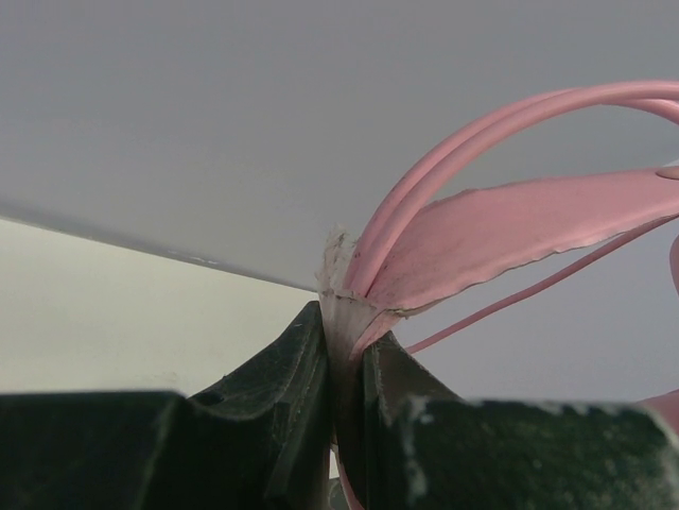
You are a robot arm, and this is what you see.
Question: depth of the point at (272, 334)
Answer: Approx. 92.1 centimeters

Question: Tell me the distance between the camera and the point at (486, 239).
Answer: Approx. 11.2 centimeters

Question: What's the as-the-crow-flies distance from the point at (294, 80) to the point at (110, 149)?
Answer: Approx. 23.9 centimeters

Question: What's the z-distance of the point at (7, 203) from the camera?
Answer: Approx. 61.8 centimeters

